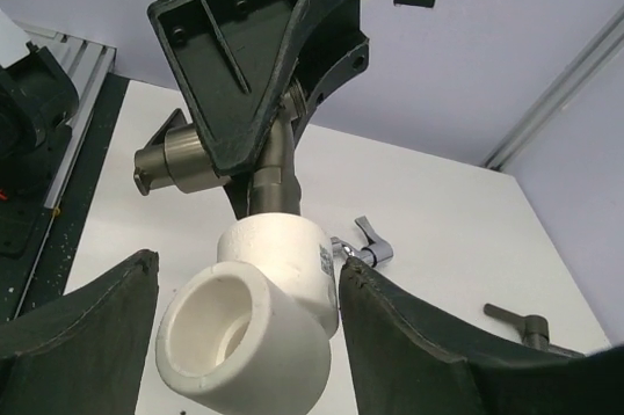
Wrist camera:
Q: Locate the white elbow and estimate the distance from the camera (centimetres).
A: [251, 326], 9.7 cm
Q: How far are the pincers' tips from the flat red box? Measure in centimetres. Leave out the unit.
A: no flat red box visible
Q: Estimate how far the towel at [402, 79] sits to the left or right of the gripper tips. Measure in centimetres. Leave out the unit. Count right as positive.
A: not in frame
